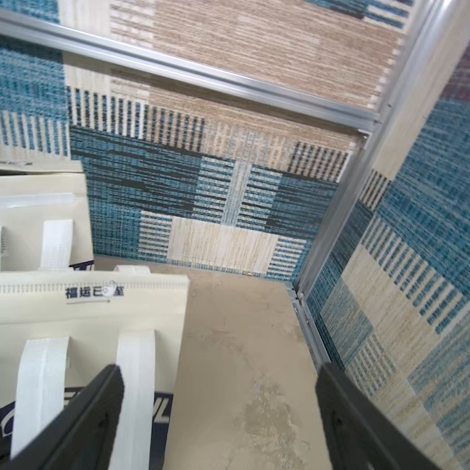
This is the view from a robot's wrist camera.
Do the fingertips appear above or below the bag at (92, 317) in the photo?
below
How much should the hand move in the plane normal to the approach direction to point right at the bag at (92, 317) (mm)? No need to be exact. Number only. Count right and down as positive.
-88, 41
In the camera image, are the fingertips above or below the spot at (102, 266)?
below
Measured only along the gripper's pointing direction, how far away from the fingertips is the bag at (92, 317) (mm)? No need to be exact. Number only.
73
